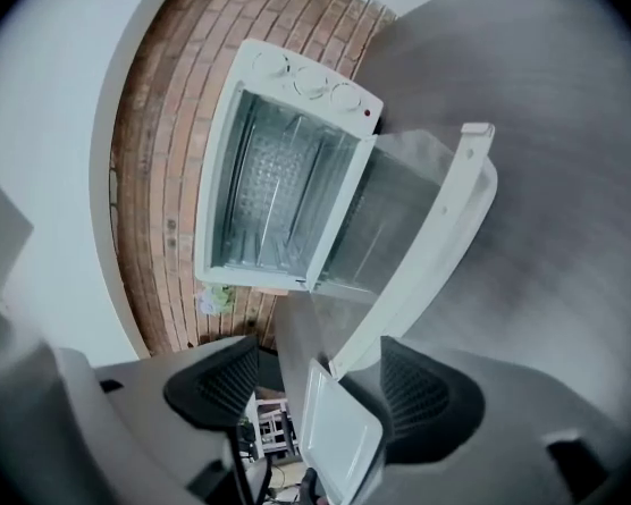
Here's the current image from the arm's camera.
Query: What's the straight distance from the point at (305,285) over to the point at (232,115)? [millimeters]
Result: Just about 355 mm.
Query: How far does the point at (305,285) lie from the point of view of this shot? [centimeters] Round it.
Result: Estimated at 39 cm.
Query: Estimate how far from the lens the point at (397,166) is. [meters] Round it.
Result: That's 0.24 m.
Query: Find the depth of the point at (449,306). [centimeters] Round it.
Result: Close to 14 cm.
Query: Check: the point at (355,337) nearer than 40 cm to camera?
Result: Yes.
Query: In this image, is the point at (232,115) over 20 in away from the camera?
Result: No.
